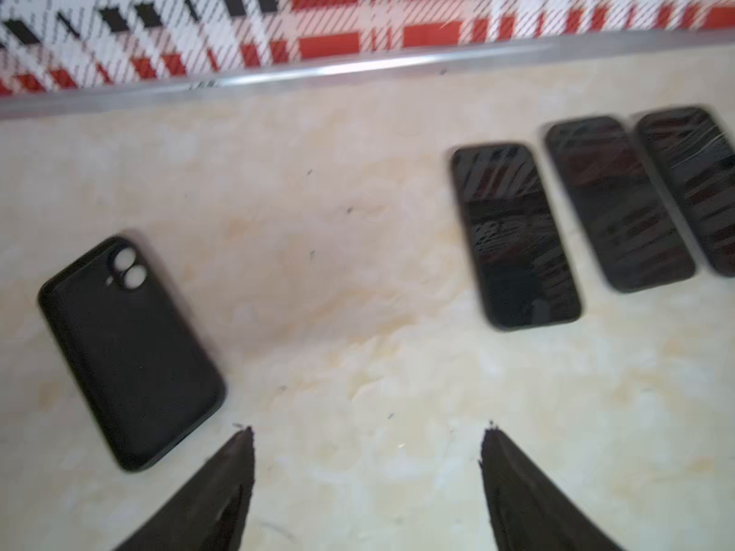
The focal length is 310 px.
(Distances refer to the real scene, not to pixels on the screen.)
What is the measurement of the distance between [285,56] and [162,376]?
0.325 m

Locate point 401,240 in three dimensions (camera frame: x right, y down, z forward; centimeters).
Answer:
(2.8, -2.7, 25.3)

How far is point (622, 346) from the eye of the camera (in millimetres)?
230

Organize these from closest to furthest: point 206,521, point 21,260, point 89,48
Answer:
point 206,521 → point 21,260 → point 89,48

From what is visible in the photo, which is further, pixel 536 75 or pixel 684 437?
pixel 536 75

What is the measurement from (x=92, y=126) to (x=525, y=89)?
1.350ft

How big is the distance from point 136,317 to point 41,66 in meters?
0.281

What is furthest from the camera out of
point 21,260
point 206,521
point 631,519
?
point 21,260

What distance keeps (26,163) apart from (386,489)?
387 millimetres

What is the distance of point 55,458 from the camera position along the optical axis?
204mm

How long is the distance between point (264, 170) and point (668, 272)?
33.8cm

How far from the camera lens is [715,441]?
21.2cm

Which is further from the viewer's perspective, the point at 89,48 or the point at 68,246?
the point at 89,48

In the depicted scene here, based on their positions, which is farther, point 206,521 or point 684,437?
point 684,437

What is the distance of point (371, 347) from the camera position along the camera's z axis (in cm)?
22.8

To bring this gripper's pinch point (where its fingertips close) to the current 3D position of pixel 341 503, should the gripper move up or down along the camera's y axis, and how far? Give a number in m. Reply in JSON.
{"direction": "down", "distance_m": 0.085}

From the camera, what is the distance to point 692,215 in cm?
25.4

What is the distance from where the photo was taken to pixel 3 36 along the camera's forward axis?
10.97 inches

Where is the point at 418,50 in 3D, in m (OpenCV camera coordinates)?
(0.058, -0.240, 0.351)

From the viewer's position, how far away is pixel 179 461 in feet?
0.670

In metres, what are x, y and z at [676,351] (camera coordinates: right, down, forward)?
(0.229, 0.052, 0.230)

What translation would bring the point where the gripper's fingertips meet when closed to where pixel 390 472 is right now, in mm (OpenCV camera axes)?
(15, 70, 109)

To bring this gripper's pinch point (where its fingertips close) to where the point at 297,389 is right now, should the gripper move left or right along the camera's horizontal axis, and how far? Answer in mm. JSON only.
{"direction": "left", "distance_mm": 48}

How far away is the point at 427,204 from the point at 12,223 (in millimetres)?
342

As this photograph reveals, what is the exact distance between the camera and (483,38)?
0.357m

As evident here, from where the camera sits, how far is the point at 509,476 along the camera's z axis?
0.076 meters

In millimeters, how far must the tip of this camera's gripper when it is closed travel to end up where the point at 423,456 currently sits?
134
